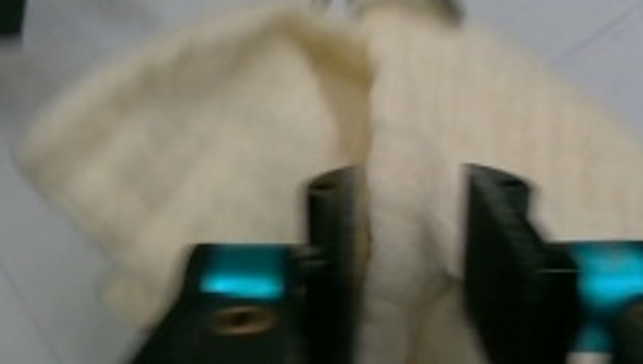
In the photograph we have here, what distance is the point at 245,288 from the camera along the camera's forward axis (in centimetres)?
7.5

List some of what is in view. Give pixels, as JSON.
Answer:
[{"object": "cream cloth", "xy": [213, 141]}]

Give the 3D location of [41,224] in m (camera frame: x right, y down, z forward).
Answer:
(-0.088, 0.014, 0.199)

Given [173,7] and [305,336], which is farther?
[173,7]

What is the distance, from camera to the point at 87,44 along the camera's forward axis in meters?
0.26

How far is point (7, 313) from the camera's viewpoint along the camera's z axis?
7.04 inches

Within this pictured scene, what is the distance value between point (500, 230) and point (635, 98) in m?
0.17

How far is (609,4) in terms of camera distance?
10.25 inches

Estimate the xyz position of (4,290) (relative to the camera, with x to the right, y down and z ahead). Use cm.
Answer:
(-9.2, 3.2, 18.4)

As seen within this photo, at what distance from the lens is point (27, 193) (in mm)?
208

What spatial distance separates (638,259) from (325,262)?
0.04 metres

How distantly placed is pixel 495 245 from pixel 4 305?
0.15 metres

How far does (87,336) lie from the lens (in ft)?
0.56

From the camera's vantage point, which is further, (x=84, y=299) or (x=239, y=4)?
(x=239, y=4)

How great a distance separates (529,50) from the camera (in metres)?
0.24

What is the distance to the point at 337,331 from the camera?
7.6 cm

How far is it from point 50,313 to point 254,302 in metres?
0.13

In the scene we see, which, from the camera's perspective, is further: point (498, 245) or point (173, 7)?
point (173, 7)
